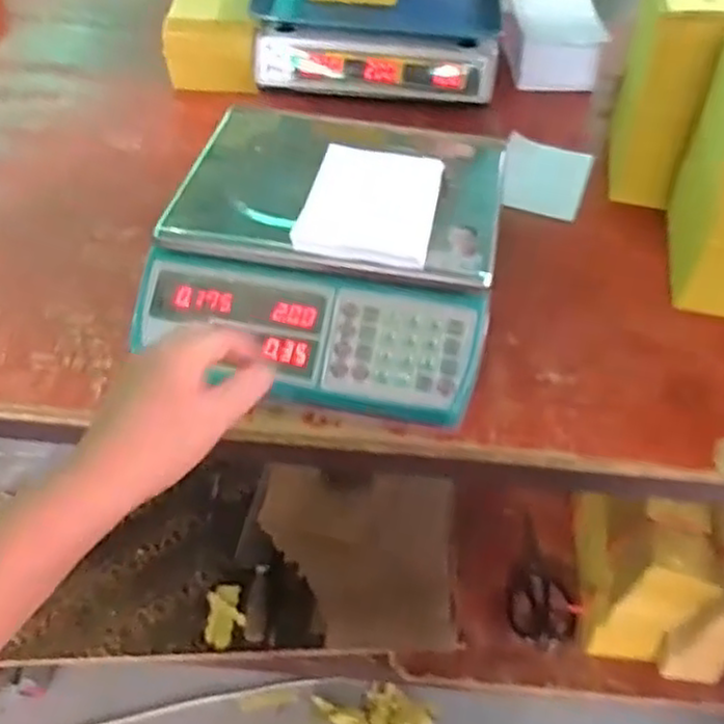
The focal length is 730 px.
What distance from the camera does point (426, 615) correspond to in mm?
1017

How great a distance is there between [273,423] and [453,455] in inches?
6.05

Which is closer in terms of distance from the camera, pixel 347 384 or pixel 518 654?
pixel 347 384

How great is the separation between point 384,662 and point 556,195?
0.655m

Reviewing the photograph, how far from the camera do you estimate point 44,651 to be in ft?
3.414

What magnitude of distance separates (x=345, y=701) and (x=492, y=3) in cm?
112.8

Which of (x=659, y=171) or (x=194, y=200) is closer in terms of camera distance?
(x=194, y=200)

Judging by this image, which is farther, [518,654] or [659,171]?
[518,654]

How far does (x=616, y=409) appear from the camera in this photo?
25.48 inches

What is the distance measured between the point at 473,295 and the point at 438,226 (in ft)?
0.248

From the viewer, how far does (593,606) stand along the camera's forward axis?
1.015 metres

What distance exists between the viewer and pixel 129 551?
3.632 ft

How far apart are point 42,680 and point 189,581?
40.2 cm

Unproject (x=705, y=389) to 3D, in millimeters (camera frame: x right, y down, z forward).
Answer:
(318, 25, 667)

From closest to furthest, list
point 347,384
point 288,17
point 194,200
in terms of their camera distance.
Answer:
point 347,384 < point 194,200 < point 288,17

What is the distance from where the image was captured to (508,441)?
623mm

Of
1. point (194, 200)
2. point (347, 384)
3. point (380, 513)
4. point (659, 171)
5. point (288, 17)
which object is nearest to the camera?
point (347, 384)

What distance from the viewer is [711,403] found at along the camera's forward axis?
0.656 metres

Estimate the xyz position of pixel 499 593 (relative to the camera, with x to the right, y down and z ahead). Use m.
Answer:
(0.202, 0.339, 1.086)

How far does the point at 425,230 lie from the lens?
0.640 meters

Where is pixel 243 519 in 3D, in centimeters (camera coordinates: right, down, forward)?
(-18.0, 24.0, 114.4)

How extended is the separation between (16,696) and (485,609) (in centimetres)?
79.5

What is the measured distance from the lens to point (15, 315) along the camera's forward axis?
0.709 m
